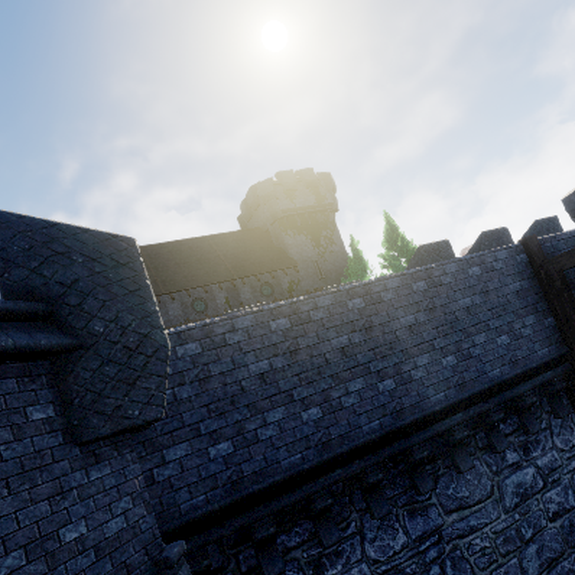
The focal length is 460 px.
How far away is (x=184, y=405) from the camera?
20.9 feet

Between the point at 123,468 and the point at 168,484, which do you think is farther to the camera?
the point at 168,484

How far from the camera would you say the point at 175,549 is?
4185 mm

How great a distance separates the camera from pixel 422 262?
15.0 metres

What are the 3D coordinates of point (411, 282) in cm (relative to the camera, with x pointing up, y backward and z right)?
(7, -867, 233)

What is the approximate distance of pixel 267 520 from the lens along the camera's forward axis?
20.8 feet

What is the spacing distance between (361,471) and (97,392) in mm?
4670

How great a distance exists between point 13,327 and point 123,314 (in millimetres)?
909

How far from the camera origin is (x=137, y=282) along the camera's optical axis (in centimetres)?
451

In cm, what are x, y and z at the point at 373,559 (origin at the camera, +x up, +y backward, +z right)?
(-442, -708, 140)

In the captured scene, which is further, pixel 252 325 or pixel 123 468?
pixel 252 325

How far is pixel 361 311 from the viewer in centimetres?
804

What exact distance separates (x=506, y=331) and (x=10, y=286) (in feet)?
28.1

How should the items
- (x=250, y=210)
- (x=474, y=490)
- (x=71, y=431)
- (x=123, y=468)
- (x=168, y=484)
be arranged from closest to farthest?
(x=71, y=431)
(x=123, y=468)
(x=168, y=484)
(x=474, y=490)
(x=250, y=210)

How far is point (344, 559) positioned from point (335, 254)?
123ft

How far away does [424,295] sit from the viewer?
342 inches

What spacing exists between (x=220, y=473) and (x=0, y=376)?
11.6 feet

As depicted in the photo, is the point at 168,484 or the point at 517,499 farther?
the point at 517,499

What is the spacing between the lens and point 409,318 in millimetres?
8376

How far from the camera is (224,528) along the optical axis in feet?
19.9

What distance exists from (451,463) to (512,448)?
1583mm

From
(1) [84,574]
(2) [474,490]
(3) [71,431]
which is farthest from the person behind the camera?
(2) [474,490]

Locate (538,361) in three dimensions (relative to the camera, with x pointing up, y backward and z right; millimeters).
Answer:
(-1532, -9166, 5097)
